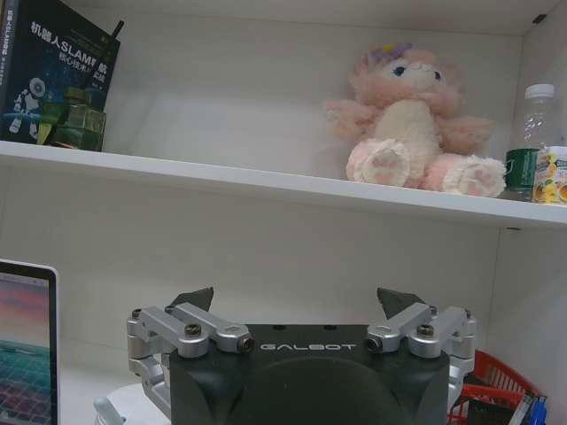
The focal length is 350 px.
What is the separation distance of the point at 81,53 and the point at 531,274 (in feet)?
2.715

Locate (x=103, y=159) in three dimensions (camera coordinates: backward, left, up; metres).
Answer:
(-0.434, 0.221, 0.070)

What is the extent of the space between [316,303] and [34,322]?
1.394 feet

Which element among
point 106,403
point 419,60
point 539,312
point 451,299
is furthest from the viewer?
point 451,299

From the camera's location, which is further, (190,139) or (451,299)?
(190,139)

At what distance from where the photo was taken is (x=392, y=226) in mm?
619

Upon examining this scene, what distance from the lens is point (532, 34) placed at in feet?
1.900

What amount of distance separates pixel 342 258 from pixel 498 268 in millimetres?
265

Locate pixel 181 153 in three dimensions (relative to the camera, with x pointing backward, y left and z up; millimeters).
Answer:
(-672, 190, 120)

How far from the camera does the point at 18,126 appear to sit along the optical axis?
0.536 meters

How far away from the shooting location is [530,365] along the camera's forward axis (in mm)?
477

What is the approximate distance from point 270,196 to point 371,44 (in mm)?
351

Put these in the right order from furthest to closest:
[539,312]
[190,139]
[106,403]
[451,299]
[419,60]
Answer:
1. [190,139]
2. [451,299]
3. [419,60]
4. [539,312]
5. [106,403]

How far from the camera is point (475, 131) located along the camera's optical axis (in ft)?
1.670

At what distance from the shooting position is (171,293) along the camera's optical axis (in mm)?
664

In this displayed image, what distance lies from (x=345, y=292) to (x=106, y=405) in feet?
1.409

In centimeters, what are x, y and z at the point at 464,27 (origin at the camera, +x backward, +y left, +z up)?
(-59.9, -32.4, 33.0)

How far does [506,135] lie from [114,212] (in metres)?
0.738

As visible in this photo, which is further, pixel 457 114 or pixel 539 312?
pixel 457 114

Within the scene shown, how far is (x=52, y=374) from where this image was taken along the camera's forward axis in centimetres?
36.4

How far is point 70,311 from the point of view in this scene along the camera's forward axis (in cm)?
68.7

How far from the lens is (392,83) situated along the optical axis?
0.531m

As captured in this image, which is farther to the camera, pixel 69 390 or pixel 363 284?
pixel 363 284
